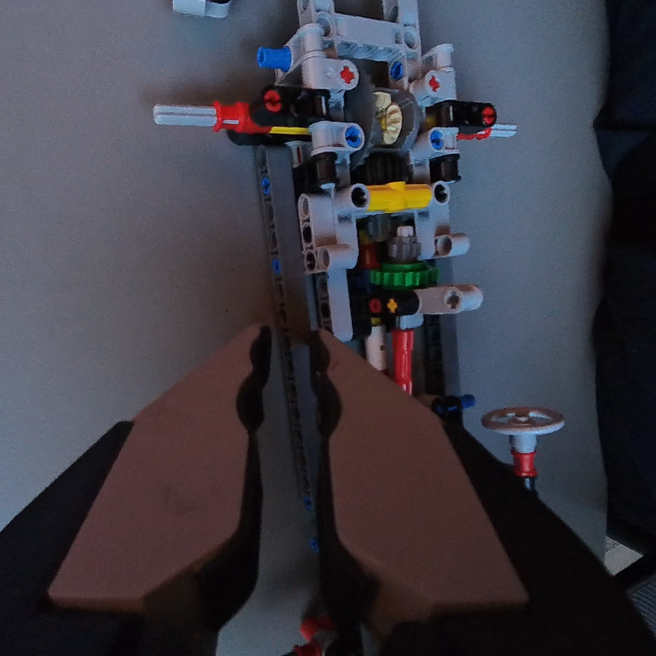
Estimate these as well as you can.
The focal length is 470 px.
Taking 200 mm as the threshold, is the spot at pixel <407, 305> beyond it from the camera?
No.
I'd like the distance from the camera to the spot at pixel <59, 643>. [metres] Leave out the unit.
0.052
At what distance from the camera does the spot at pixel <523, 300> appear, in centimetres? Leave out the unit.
23.2
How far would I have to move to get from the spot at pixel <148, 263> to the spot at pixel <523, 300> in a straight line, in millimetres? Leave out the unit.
172
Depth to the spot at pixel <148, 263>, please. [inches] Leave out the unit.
5.3
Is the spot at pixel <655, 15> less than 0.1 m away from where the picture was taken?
No.
